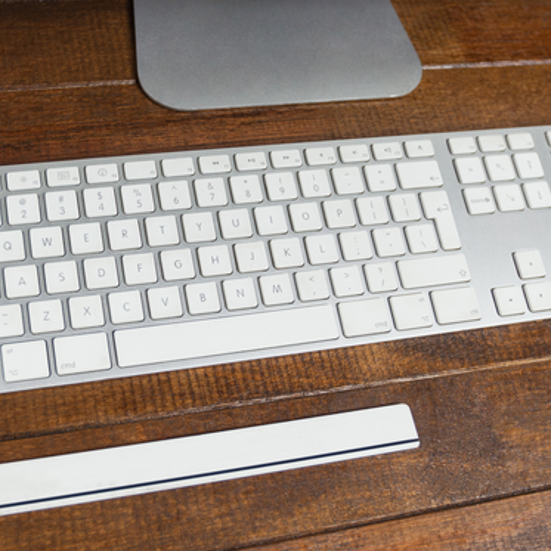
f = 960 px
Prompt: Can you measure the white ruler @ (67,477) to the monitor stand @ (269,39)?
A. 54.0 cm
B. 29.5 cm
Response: B

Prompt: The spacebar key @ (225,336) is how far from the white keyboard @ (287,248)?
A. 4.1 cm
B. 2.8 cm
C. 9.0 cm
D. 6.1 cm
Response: D

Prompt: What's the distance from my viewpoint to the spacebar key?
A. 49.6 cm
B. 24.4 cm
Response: A

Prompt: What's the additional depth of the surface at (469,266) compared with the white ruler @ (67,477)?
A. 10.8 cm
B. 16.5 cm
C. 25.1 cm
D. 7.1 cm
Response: D

